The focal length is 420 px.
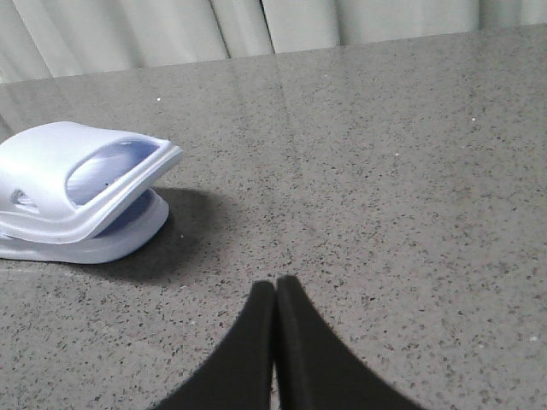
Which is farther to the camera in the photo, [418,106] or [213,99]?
[213,99]

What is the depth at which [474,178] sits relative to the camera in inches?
11.71

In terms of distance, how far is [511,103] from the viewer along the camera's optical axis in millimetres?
360

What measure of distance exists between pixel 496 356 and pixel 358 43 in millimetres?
455

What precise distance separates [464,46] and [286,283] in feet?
1.50

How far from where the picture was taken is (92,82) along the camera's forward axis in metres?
0.70

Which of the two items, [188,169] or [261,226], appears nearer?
[261,226]

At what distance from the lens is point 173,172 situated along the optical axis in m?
0.40

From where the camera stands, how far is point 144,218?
1.030 ft

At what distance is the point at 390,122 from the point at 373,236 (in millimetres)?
147

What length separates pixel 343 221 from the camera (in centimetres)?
29.5

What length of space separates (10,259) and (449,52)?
479mm

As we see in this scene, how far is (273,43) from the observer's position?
0.59m

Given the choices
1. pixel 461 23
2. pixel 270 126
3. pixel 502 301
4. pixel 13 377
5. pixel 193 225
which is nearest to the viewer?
pixel 502 301

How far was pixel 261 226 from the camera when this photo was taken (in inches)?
12.20

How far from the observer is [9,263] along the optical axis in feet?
1.14

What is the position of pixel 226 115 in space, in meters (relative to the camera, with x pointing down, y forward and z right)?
(-0.092, 0.477, -0.058)

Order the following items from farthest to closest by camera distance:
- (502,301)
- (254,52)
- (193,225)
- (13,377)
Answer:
1. (254,52)
2. (193,225)
3. (13,377)
4. (502,301)

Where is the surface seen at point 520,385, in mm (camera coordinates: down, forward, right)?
(83, 185, 107)

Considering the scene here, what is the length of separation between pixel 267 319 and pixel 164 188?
313 mm

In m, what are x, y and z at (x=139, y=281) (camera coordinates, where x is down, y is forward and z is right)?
(0.060, 0.295, -0.096)

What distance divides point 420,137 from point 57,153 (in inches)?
10.85

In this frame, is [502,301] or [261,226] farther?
[261,226]
